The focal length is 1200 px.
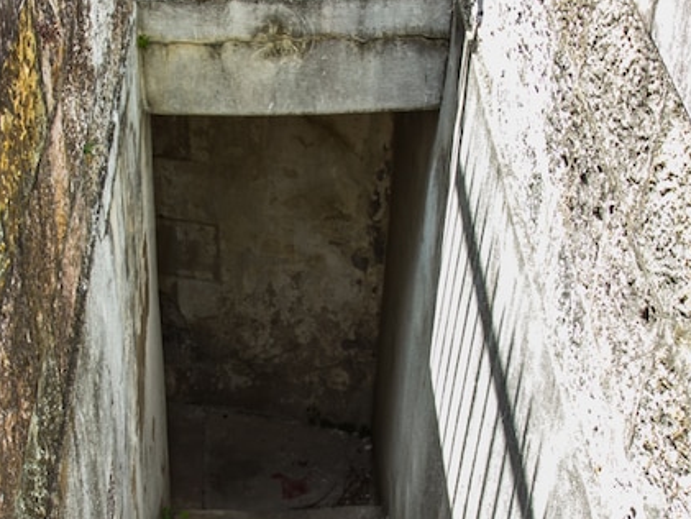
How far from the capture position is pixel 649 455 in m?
2.50

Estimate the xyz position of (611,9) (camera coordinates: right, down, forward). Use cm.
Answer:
(60, -57, 278)

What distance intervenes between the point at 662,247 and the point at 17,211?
51.4 inches

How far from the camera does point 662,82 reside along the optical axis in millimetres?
2434

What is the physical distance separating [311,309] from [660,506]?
5.45 m

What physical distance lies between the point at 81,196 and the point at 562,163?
1346 mm

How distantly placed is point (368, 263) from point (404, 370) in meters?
1.38

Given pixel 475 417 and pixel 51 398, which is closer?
pixel 51 398

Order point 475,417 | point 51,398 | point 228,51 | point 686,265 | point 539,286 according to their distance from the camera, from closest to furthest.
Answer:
1. point 686,265
2. point 51,398
3. point 539,286
4. point 475,417
5. point 228,51

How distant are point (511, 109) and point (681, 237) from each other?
1.58 metres

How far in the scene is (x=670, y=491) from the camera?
239 cm

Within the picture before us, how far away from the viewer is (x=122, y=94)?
4.45 metres

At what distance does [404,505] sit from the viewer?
20.1ft

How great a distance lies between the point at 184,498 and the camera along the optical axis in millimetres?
7637

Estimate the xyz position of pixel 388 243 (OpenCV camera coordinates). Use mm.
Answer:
(260, -95, 7389)

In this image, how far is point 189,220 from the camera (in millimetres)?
7500

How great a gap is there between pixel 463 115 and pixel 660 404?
7.77ft

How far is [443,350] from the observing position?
500 cm

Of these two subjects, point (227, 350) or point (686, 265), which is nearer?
point (686, 265)

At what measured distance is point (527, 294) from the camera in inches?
140

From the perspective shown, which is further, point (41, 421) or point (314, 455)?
point (314, 455)

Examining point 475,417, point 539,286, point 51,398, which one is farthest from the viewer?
point 475,417

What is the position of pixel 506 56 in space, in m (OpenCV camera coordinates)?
(0.52, -0.66, 3.95)
